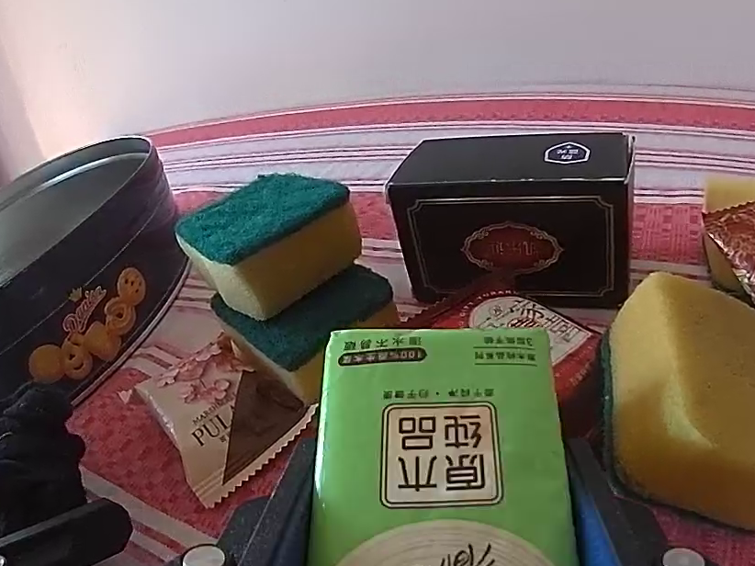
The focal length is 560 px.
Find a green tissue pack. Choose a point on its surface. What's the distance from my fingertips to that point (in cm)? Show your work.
Where the fingertips would meet: at (445, 469), depth ~ 12.9 cm
Green tissue pack: at (438, 481), depth ~ 9.2 cm
Ahead = object depth - fingertip depth = 9.2 - 12.9 = -3.7 cm
Right of the fingertips ~ -0.1 cm
Down from the fingertips ~ -0.8 cm
Distance = sqrt(ahead**2 + right**2 + down**2) = sqrt((-3.7)**2 + (-0.1)**2 + (-0.8)**2) = 3.8 cm
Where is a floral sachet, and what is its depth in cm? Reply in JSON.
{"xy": [222, 417], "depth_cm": 18.1}
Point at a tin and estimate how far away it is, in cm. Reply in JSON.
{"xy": [2, 307], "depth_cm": 17.6}
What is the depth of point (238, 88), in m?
0.525
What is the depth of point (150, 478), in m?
0.178
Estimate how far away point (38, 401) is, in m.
0.150
